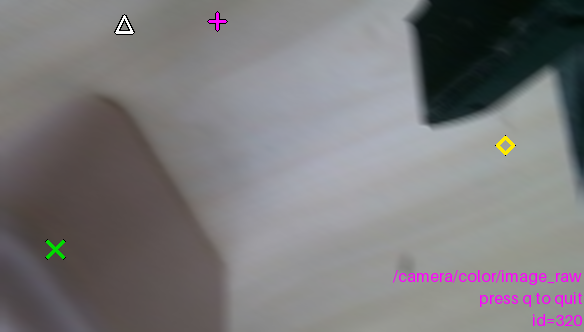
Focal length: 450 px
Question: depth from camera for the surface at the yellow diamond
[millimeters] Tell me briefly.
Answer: 272 millimeters or so.

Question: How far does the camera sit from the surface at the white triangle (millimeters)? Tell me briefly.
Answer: Its depth is about 216 millimeters.

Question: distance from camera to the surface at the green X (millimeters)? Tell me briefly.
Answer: Approximately 134 millimeters.

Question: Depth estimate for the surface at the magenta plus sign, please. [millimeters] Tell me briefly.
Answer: Estimated at 222 millimeters.

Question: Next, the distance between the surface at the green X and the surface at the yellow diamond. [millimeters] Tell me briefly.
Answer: 241 millimeters

